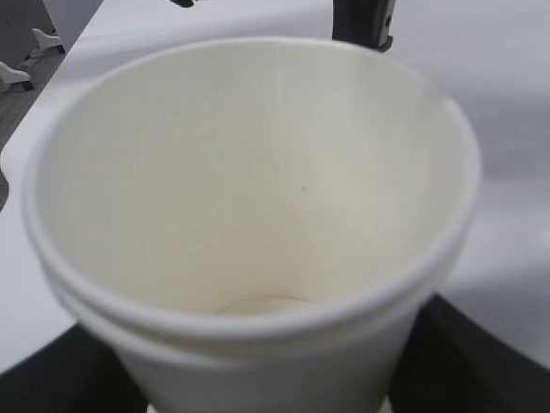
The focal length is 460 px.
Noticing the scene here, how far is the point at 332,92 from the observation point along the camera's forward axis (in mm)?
105

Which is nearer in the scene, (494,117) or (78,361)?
(78,361)

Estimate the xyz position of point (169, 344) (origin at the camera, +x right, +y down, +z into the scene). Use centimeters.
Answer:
(-1.4, 1.8, 6.2)

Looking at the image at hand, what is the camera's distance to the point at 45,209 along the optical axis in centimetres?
7.4

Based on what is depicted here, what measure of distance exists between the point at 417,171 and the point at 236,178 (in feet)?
0.166

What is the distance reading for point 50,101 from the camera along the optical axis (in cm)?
40.9

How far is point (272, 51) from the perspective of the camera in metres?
0.105

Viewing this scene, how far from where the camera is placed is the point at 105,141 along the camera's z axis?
0.095m

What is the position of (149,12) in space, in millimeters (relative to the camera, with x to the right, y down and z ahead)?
(-155, -239, 572)

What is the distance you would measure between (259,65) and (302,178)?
32 millimetres

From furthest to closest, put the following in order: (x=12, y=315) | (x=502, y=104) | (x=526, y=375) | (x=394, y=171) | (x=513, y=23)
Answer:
1. (x=513, y=23)
2. (x=502, y=104)
3. (x=12, y=315)
4. (x=394, y=171)
5. (x=526, y=375)

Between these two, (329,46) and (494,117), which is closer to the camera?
(329,46)

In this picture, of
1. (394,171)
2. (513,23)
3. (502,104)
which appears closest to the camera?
(394,171)

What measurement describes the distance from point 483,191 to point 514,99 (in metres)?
0.091

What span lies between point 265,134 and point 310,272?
0.049m

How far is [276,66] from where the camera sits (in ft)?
0.351

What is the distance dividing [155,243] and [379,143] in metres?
0.058

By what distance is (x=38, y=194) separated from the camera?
0.244 ft

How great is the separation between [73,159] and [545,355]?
163 mm

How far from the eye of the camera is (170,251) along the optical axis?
0.396 feet

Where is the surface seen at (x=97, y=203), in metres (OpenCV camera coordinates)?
(-0.035, -0.001, 0.093)

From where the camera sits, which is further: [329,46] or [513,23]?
[513,23]

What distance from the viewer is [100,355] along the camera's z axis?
8.0 centimetres
